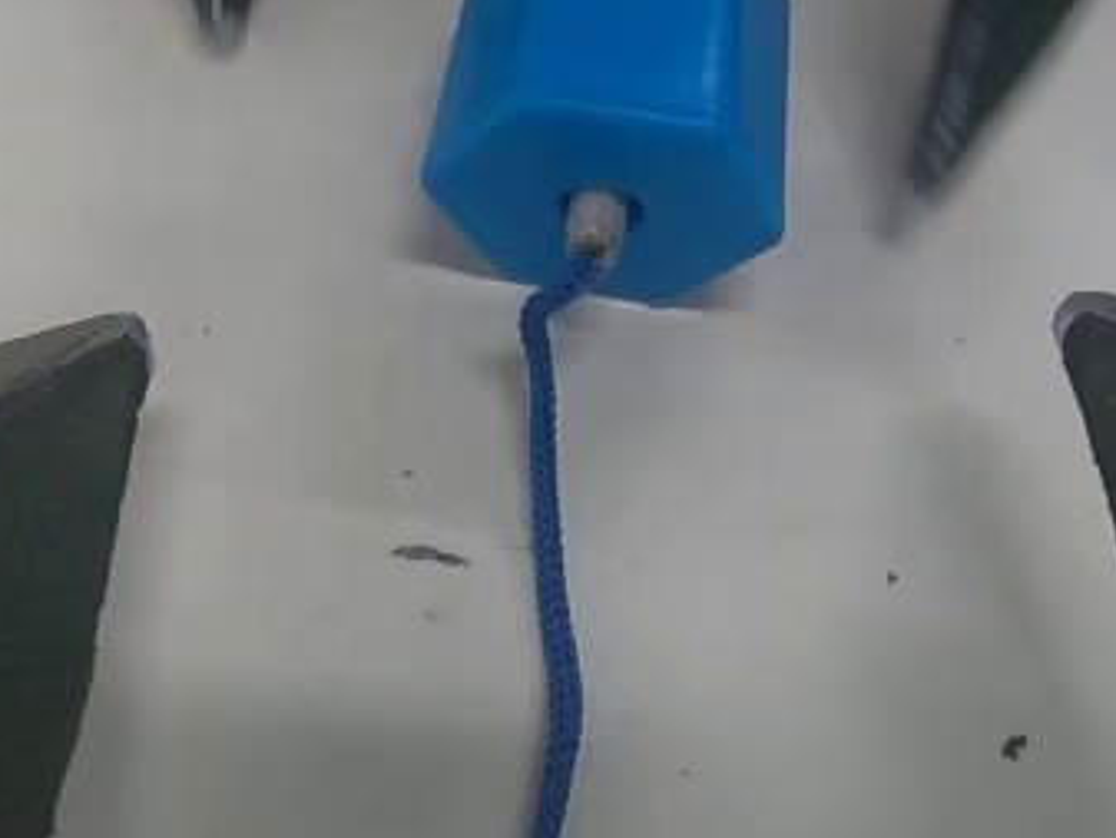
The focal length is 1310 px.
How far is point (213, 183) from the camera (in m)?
0.129
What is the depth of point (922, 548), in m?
0.113
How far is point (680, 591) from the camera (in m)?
0.110
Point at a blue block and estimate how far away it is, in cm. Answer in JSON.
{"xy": [617, 64], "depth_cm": 10.6}
